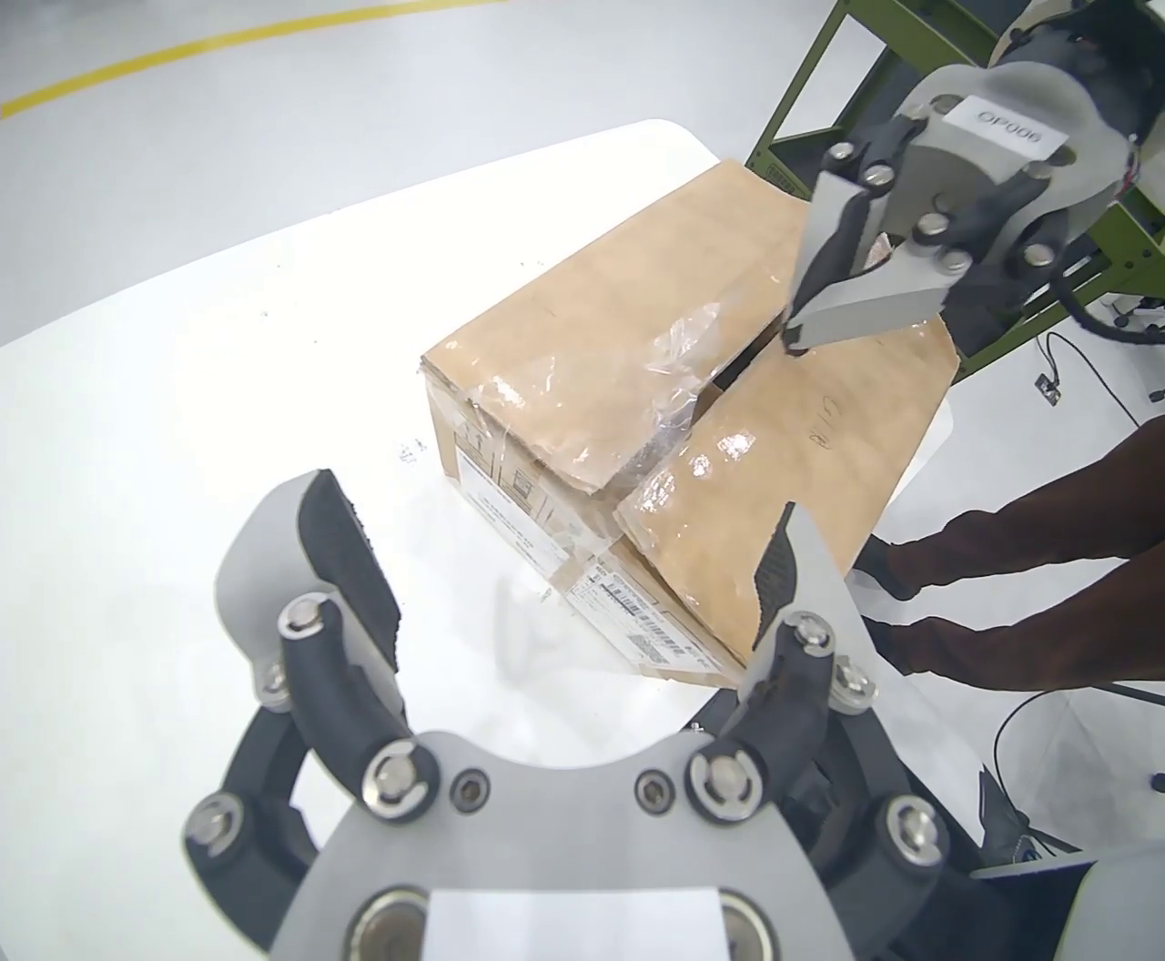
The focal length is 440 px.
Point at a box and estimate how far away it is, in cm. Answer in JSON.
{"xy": [584, 425], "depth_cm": 22.6}
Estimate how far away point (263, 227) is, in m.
1.227
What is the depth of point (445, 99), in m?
1.625
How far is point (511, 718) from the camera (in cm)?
31.7
